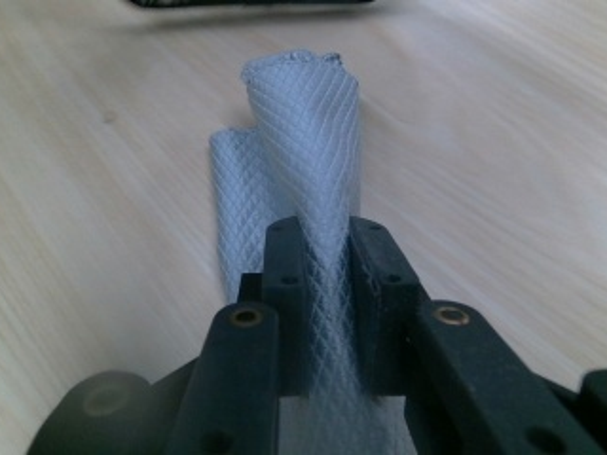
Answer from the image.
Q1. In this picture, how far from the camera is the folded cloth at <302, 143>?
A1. about 0.108 m

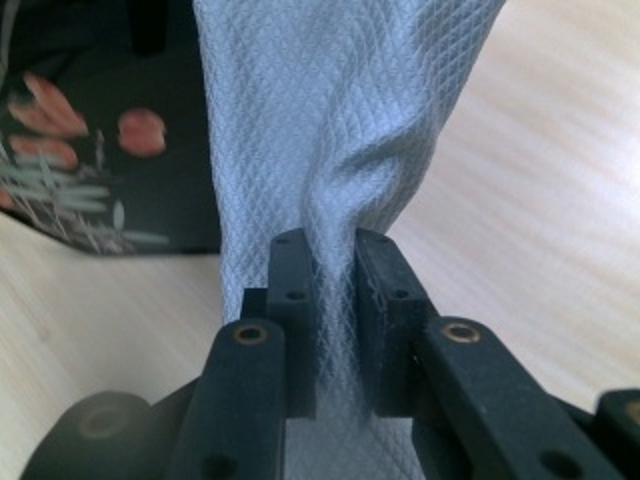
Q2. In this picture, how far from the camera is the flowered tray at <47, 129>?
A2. about 0.137 m

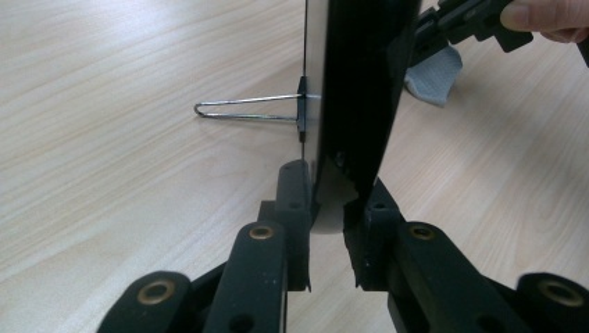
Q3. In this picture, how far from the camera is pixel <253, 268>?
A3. about 0.060 m

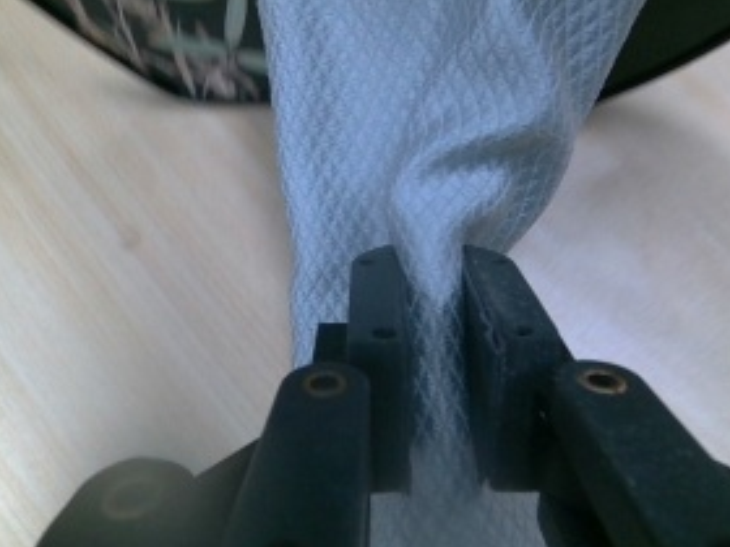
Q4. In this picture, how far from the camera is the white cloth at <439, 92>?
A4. about 0.095 m

